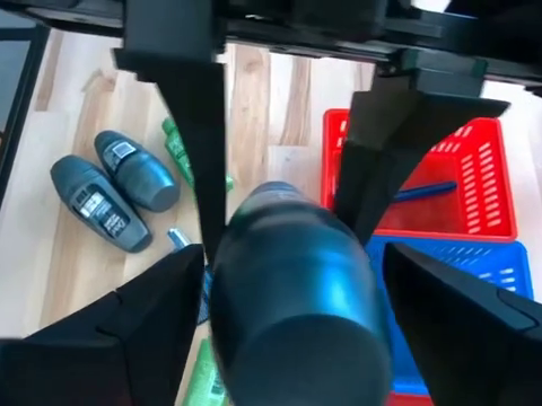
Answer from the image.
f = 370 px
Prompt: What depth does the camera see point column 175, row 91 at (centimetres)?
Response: 10 cm, roughly.

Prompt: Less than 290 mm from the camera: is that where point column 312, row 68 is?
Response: Nope.

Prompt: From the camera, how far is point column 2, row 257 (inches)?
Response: 14 in.

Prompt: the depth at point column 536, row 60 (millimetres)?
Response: Looks like 106 mm.

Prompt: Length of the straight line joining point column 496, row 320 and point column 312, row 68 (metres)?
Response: Straight line: 0.39 m.

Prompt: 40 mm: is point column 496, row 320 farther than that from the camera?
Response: Yep.

